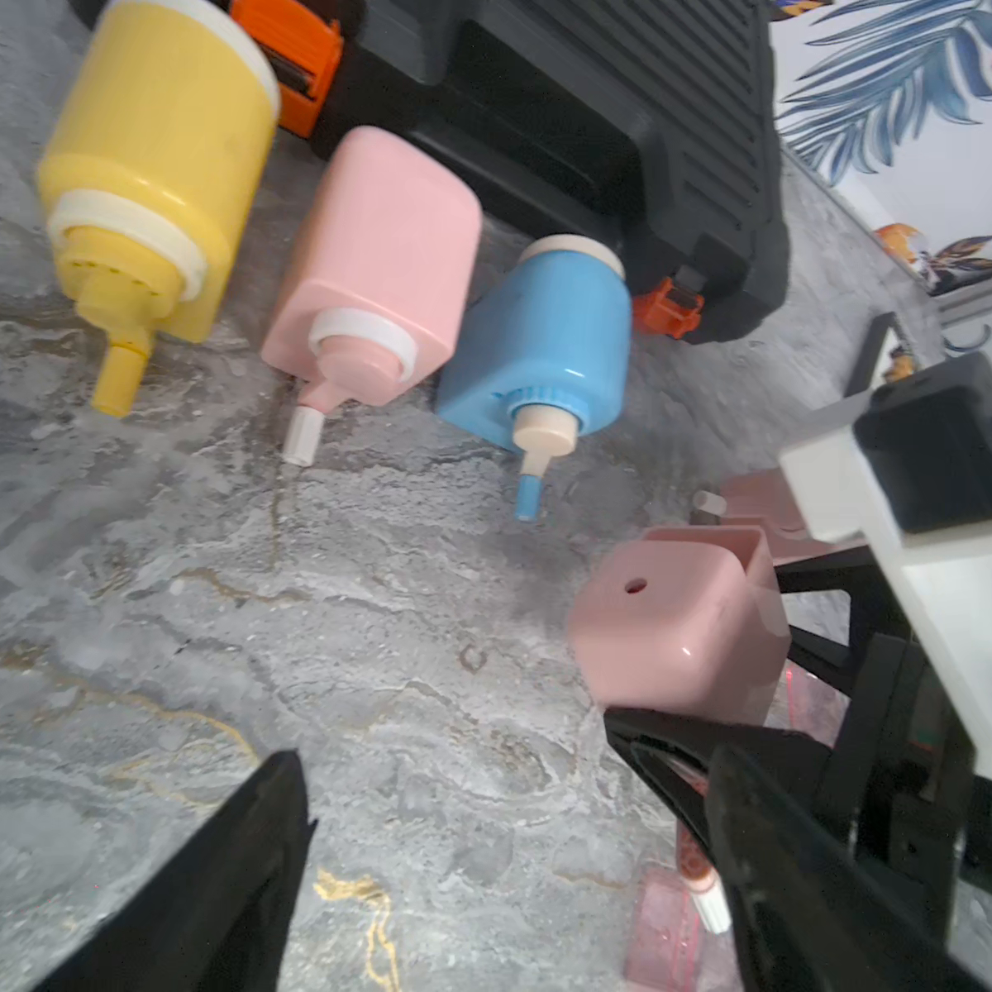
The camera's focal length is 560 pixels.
Please say distance from gripper finger tip until the blue bottle @ (535, 374). Give it in meters. Number only.

0.145

Looking at this frame, should the TCP go left to align with the black case @ (596, 108)?

no

Operator here: in the gripper camera, should I jog up or down to aim at the black case @ (596, 108)?

up

Quick one: depth of the black case @ (596, 108) in meters? Number only.

0.264

